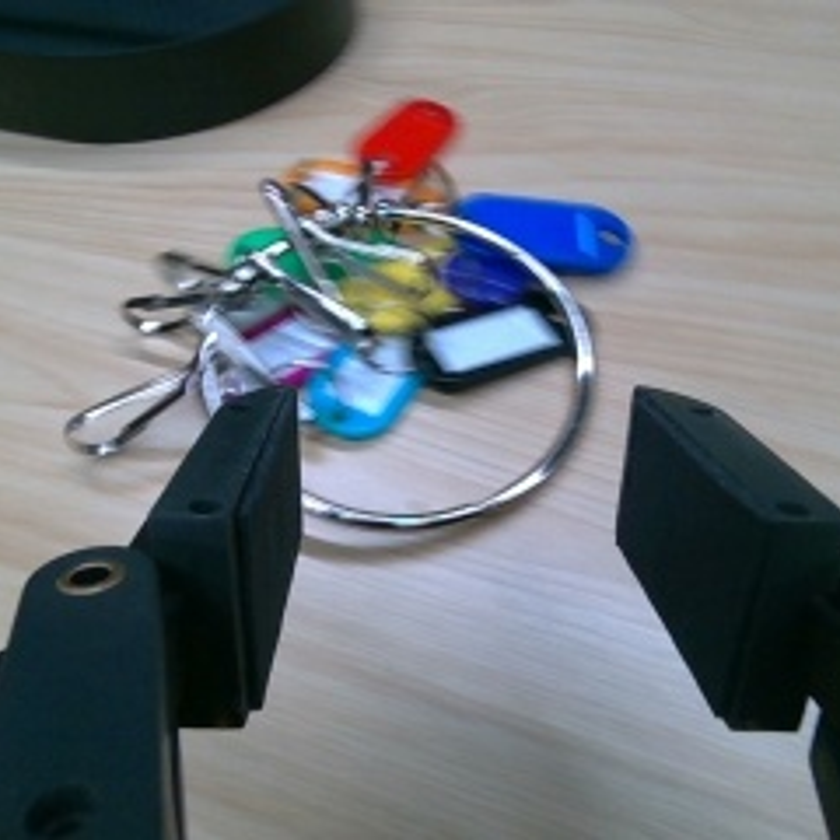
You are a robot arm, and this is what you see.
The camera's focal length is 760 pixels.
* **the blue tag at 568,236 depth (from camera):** 0.199 m
